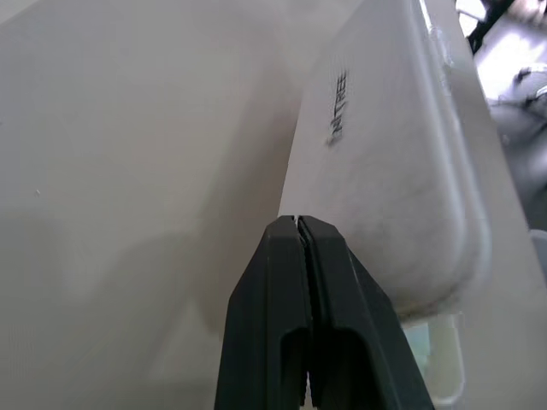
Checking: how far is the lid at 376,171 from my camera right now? 10.3 cm
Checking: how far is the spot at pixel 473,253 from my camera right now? 7.4 cm
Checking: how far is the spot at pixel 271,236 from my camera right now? 7.6 cm
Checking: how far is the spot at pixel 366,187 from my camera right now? 10.3 cm
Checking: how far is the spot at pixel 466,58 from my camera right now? 36.8 cm
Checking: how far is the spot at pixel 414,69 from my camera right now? 11.0 cm
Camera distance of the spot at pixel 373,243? 9.4 cm
